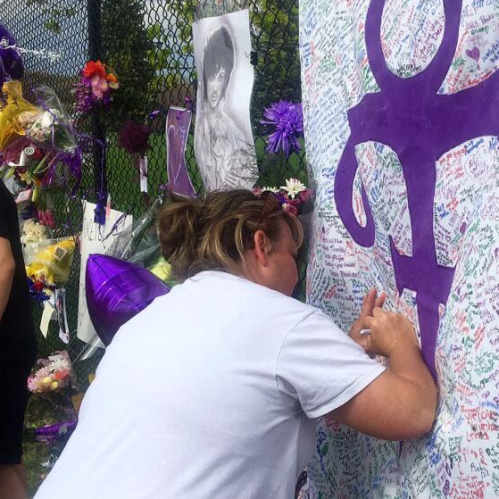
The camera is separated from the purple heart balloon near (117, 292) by 334 centimeters.
